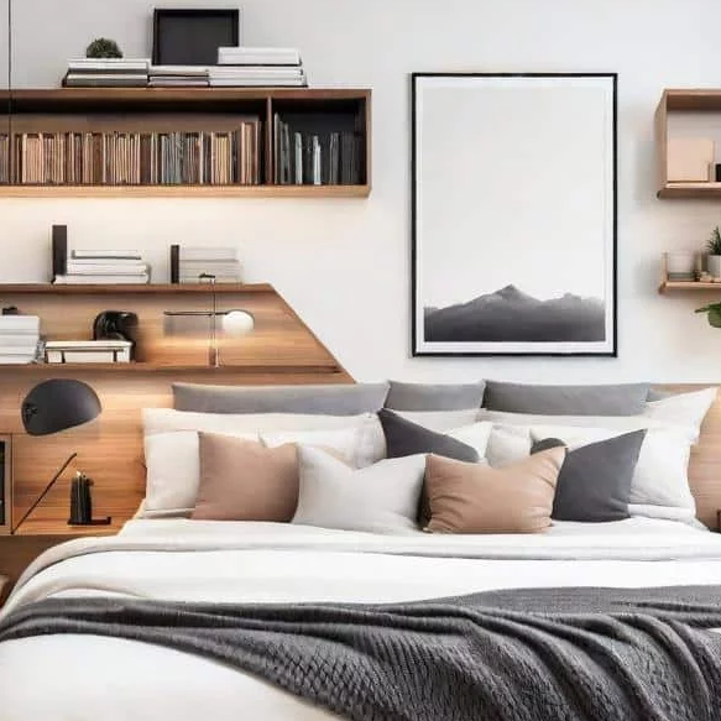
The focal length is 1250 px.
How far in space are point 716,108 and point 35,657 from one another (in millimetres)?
3245

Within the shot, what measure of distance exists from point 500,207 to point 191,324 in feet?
4.05

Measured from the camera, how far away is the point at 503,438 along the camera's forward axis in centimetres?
416

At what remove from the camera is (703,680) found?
7.97 ft

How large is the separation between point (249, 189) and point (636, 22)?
1.58m

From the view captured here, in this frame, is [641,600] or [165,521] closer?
[641,600]

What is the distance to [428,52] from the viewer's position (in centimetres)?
465

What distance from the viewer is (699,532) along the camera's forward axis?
12.0ft

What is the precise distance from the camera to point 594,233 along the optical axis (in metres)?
4.62

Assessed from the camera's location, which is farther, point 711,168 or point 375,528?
point 711,168

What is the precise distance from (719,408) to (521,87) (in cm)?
140

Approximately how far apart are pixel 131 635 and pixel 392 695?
1.85 ft

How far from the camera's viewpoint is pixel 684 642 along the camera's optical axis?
2.51 m

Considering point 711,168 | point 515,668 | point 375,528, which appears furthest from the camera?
point 711,168

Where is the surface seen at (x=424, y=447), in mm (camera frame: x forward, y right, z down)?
(4057, 210, 282)

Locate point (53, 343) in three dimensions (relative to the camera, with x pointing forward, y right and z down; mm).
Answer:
(4538, -1108, -63)

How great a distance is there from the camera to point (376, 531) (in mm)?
3679

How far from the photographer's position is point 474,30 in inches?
183

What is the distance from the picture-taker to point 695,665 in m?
2.45

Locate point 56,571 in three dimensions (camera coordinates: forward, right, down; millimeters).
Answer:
(3081, -745, 518)

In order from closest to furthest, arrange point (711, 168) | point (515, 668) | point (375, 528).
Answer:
point (515, 668), point (375, 528), point (711, 168)

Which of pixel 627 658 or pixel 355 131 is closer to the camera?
pixel 627 658

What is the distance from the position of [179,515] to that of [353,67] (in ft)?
5.86
